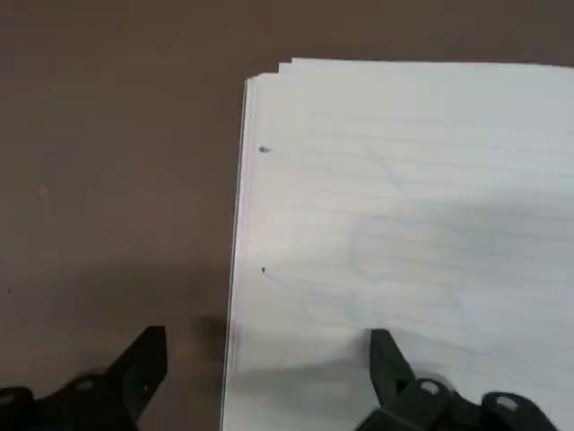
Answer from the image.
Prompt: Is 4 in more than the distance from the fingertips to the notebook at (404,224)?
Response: yes

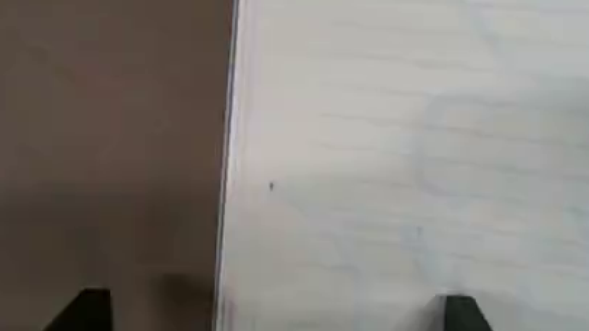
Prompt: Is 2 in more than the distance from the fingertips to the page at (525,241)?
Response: no

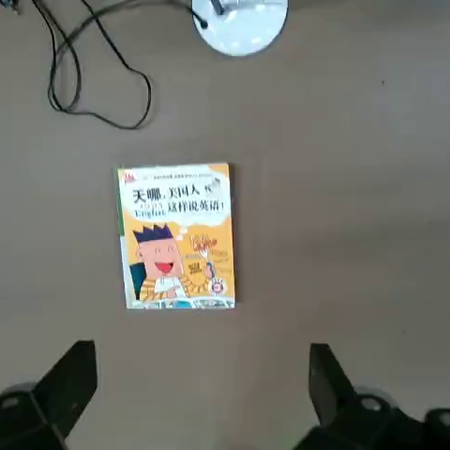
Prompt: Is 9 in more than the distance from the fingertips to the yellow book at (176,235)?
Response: no

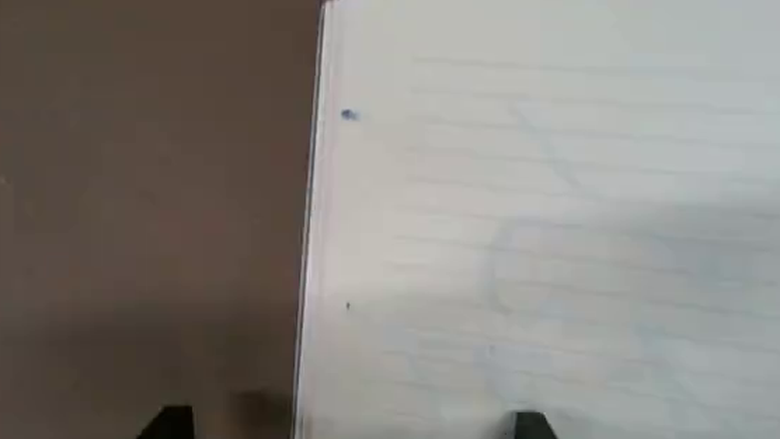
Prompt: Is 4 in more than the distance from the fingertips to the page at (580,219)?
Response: yes

